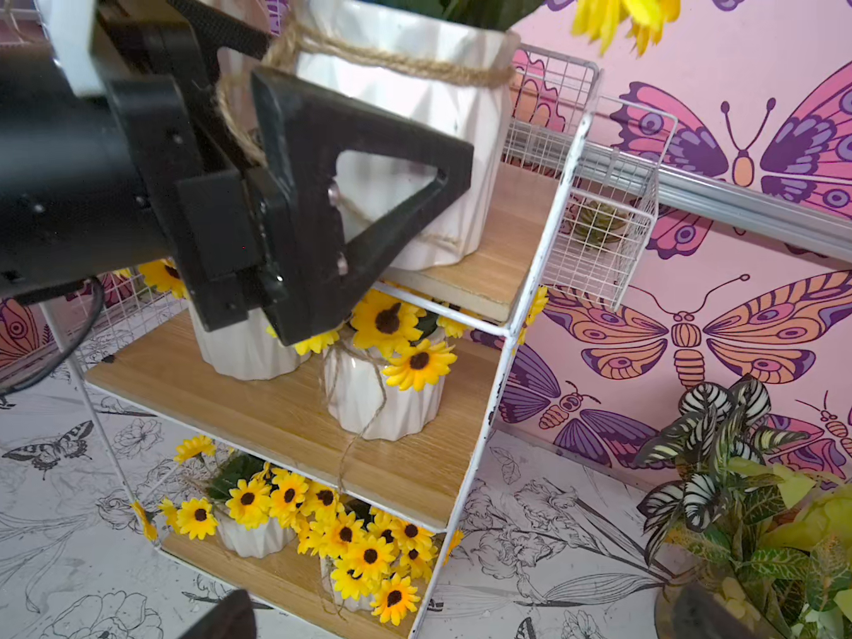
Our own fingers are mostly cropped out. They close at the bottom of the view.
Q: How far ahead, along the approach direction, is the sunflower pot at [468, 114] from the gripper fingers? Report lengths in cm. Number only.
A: 12.4
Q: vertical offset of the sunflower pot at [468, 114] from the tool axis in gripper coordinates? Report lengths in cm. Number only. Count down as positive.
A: -9.7
